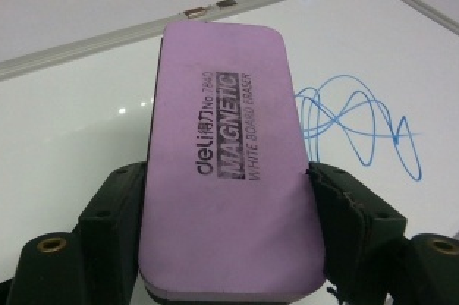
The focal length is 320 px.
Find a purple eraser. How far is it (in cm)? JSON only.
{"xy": [232, 252], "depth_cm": 8.0}
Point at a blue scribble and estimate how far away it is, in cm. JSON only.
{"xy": [364, 106], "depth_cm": 23.3}
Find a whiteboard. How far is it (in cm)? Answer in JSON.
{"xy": [40, 131], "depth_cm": 19.0}
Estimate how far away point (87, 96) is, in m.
0.209
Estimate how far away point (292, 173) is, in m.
0.090
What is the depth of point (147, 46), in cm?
24.3
